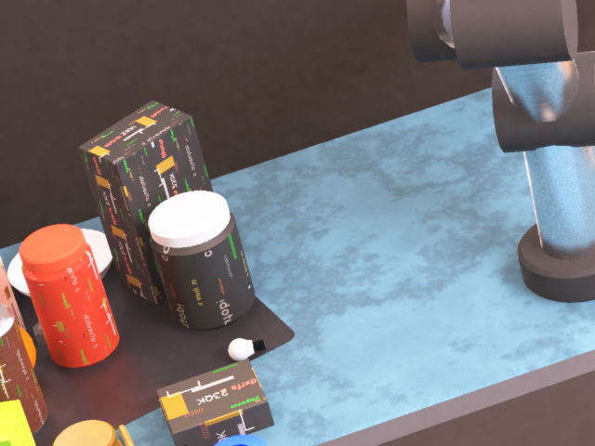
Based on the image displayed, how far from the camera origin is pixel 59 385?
7.104 ft

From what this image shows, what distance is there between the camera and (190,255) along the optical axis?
83.93 inches

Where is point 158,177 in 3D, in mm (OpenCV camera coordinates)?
(-135, -45, 2189)

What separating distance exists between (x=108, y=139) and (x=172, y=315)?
182 mm

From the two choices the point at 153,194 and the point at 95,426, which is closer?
the point at 95,426

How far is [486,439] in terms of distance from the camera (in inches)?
56.75

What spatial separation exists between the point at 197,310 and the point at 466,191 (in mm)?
318

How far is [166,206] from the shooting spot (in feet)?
7.127

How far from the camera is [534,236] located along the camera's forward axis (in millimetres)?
2141

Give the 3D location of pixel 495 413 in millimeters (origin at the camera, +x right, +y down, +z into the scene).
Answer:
(126, 121, 1433)

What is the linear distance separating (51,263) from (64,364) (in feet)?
0.393

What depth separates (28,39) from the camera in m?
2.513

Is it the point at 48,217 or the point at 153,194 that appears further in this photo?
the point at 48,217

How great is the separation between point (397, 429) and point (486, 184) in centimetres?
89.4

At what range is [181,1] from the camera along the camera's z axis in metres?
2.539

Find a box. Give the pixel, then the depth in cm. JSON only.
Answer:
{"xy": [216, 406], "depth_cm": 203.6}

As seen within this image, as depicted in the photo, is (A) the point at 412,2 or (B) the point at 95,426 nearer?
(B) the point at 95,426

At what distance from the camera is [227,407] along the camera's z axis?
2031mm

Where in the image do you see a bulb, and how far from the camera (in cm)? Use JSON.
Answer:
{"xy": [245, 347], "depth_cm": 212.3}
